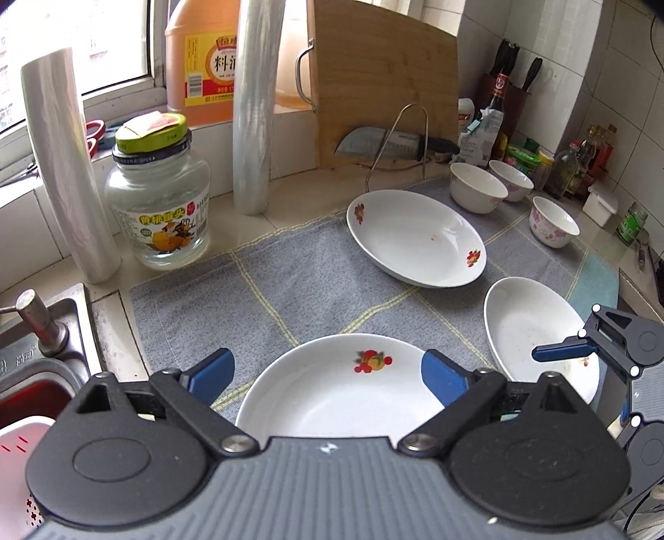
The spot at pixel <567, 112> or the spot at pixel <179, 268>: which one is nearer the camera?
Answer:
Looks like the spot at pixel <179, 268>.
ok so the spot at pixel <417, 111> and the spot at pixel <229, 369>, which one is further away from the camera in this shot
Answer:
Farther: the spot at pixel <417, 111>
Let me check the distance from the spot at pixel <294, 321> to the spot at pixel <567, 112>.
Answer:
It's about 851 mm.
Say how much deeper the spot at pixel <448, 172> sits than the spot at pixel <294, 321>.
Answer:
By about 310 mm.
